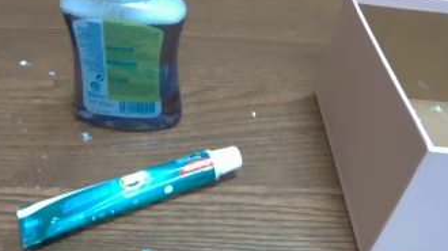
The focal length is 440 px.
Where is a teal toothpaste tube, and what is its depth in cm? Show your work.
Position in the image: (71, 212)
Endpoints: (21, 231), (238, 152)
Size in pixels = √((238 − 21)² + (231 − 152)²) = 231 px
Actual size ≈ 14.5 cm
Distance = focal length × actual size ÷ size in pixels = 440 × 14.5 ÷ 231 = 27.6 cm
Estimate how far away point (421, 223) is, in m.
0.25
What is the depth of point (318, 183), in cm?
32.8
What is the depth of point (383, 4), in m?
0.35
